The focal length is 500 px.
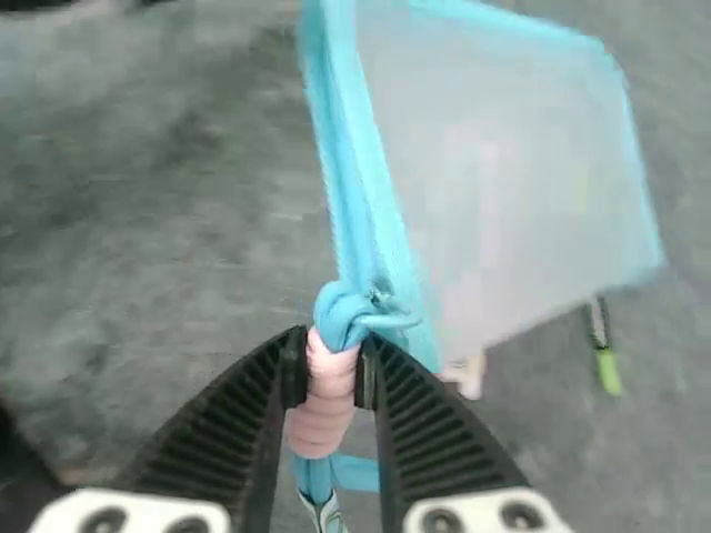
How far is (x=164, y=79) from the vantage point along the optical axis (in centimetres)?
24.5

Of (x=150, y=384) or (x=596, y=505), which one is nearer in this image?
(x=150, y=384)

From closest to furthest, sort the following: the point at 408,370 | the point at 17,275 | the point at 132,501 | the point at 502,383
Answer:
the point at 132,501 < the point at 408,370 < the point at 17,275 < the point at 502,383

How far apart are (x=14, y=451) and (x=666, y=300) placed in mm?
370

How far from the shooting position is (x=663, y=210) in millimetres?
311

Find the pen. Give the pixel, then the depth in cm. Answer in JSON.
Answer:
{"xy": [601, 348], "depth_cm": 30.3}

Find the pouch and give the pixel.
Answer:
[490,189]

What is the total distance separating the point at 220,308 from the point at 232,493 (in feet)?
0.606

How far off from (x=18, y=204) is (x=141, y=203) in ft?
0.177

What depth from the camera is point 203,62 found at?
0.815 feet

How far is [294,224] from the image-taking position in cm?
26.0

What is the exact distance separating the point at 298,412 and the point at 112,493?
2.29 inches

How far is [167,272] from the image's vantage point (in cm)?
24.9

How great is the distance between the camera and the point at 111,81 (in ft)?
0.788

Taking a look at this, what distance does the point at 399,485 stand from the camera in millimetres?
83

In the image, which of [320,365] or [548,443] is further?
[548,443]

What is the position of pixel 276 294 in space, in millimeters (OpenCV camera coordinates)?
(-47, 14, 261)

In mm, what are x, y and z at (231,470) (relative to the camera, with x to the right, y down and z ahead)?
(-22, 34, 84)

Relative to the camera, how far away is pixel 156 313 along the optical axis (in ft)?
0.818
